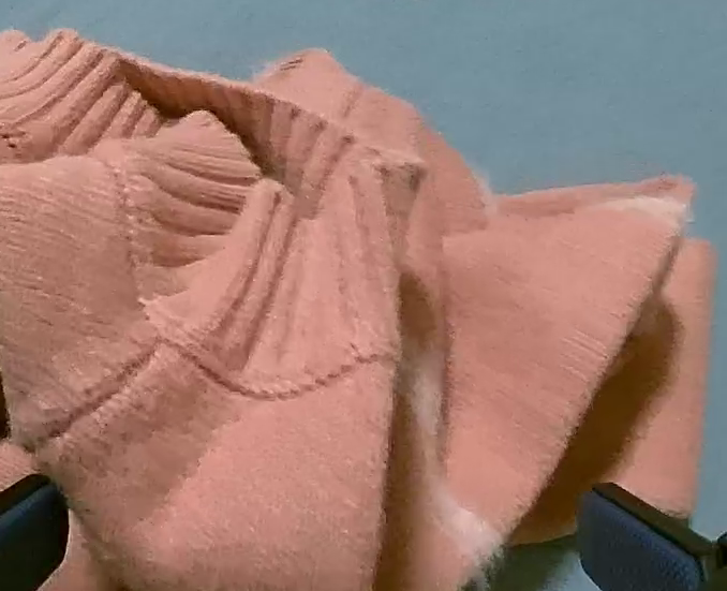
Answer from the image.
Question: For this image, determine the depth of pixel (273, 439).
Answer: 5.5 inches

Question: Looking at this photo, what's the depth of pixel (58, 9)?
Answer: 16.1 inches

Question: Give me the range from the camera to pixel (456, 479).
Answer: 7.8 inches

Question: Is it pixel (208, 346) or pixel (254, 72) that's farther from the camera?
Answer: Pixel (254, 72)

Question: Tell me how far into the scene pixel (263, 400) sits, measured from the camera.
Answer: 5.7 inches

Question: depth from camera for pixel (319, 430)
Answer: 5.5 inches

